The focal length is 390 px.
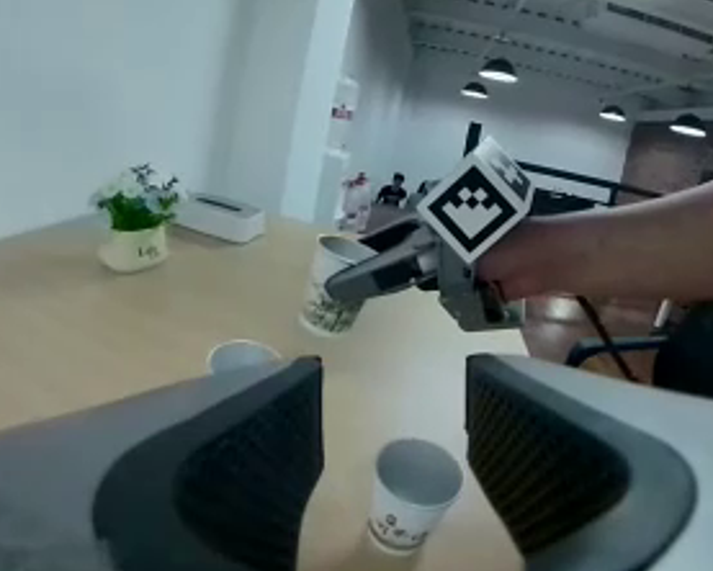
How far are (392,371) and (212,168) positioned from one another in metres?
1.00

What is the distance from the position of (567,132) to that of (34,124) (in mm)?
4438

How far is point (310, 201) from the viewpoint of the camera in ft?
5.47

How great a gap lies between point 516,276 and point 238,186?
1246 mm

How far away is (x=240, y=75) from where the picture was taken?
120.3cm

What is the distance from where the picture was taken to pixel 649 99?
3376mm

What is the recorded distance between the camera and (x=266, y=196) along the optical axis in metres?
1.38

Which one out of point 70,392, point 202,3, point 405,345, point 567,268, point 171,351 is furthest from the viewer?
point 202,3

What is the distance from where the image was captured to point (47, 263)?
60.7 cm

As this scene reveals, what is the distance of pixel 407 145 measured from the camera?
3.91m

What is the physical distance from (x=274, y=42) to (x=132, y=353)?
112.1 centimetres

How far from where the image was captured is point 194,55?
3.062 feet

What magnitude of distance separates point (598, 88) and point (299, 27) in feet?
12.66

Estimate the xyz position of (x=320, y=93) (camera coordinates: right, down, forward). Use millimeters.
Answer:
(-148, -729, 1366)

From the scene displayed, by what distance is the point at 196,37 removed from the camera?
2.971ft

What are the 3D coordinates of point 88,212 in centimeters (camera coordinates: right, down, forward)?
(-63.4, -13.6, 82.0)

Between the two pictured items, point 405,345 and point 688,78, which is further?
point 688,78

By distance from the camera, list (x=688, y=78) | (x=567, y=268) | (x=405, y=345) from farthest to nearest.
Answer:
1. (x=688, y=78)
2. (x=405, y=345)
3. (x=567, y=268)

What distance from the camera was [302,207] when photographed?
1.59 meters

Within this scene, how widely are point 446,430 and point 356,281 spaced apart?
0.925 ft

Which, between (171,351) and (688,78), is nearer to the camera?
(171,351)

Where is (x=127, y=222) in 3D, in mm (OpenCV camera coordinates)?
(-402, -90, 630)

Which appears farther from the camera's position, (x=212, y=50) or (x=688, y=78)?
(x=688, y=78)
